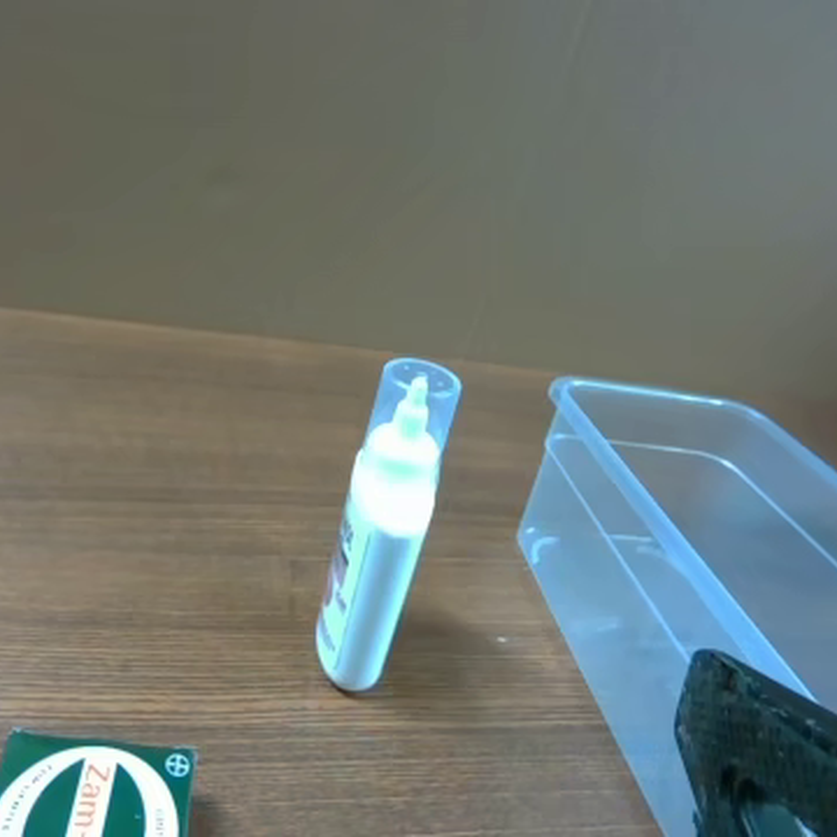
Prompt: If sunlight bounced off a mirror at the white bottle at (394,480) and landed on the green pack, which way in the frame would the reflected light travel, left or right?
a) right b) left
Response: b

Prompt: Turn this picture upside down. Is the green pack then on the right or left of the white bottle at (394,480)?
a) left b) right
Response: b

